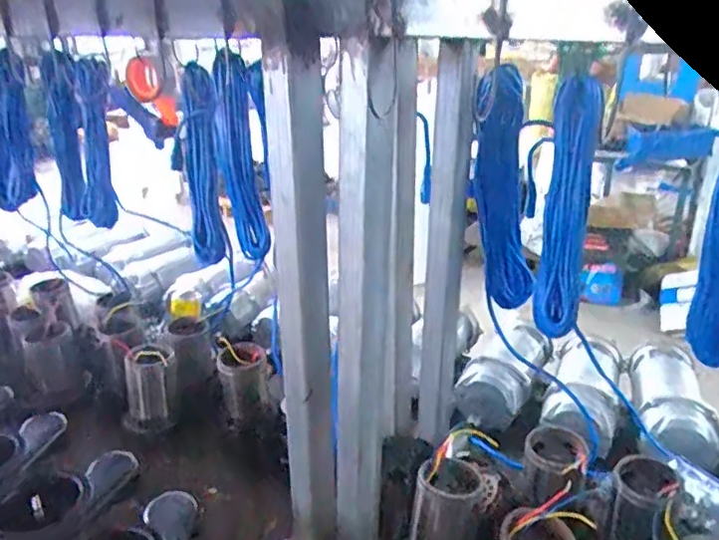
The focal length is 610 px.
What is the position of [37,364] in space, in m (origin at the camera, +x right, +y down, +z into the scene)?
(-0.651, 0.190, 1.236)

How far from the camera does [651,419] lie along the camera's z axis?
1.072 metres

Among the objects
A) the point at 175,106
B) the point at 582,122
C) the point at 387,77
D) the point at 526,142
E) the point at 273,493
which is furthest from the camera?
the point at 175,106

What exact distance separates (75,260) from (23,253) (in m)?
0.207

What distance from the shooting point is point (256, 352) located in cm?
117.1

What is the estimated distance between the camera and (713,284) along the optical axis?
779 mm

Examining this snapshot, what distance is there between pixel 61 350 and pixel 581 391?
1035 mm

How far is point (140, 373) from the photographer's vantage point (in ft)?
3.788

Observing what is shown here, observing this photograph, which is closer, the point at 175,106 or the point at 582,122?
the point at 582,122

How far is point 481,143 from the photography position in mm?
878

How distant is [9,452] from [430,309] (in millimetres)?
638

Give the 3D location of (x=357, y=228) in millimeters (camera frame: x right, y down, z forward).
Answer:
(-3, -45, 662)

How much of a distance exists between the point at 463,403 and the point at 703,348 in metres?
0.477

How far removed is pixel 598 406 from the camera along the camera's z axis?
112.5 centimetres

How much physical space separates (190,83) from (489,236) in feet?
1.982

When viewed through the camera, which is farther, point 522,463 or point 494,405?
point 494,405

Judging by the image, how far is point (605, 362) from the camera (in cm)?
129.8

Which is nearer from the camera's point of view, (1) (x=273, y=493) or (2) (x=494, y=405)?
(1) (x=273, y=493)

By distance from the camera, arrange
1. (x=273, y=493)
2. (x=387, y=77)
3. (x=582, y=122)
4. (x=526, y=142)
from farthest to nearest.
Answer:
1. (x=273, y=493)
2. (x=526, y=142)
3. (x=582, y=122)
4. (x=387, y=77)

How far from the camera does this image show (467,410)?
3.853 feet

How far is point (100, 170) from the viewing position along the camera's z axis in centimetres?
127.8

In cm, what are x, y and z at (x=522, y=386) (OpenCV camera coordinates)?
(30.9, 22.0, 116.2)

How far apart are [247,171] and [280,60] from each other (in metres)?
0.648
